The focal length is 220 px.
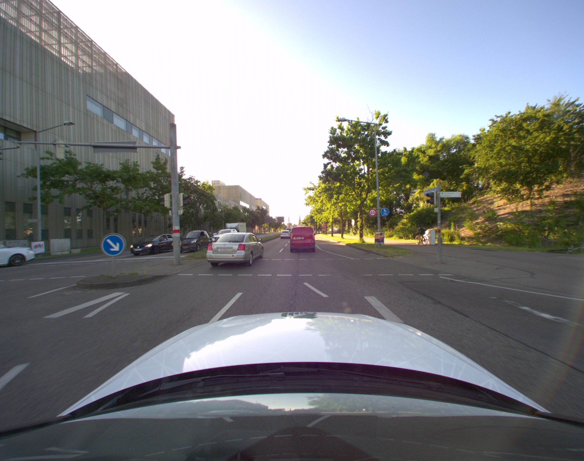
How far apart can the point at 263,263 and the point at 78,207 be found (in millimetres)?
29743

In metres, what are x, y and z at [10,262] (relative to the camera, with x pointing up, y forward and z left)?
(-1.83, 12.14, 15.88)

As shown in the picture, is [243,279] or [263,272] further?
[263,272]

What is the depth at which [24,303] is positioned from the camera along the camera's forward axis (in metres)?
4.71

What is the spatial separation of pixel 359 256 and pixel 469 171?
49.2 ft

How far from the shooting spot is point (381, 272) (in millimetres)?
8107

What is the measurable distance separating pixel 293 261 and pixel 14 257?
51.8ft

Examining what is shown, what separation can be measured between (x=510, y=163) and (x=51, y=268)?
96.8ft

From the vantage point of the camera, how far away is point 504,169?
58.1ft

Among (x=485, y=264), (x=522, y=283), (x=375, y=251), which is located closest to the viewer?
(x=522, y=283)

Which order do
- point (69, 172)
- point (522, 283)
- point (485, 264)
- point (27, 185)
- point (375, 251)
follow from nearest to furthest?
point (522, 283) < point (485, 264) < point (375, 251) < point (69, 172) < point (27, 185)

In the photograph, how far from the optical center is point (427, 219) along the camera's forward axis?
963 inches

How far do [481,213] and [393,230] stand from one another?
11.2 m

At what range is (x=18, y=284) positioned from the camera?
6.83m

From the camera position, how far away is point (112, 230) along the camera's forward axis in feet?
102

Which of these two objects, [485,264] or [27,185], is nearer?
[485,264]

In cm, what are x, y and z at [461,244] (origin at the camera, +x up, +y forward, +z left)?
(-112, 1669, -1261)

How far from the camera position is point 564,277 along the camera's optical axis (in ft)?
22.2

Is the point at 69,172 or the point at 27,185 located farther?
the point at 27,185

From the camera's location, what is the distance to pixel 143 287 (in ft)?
20.6

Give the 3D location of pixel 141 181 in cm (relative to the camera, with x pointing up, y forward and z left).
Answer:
(526, 2432, 1723)

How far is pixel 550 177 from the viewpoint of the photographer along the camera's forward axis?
16319 millimetres

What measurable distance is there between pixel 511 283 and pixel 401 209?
30.4 meters
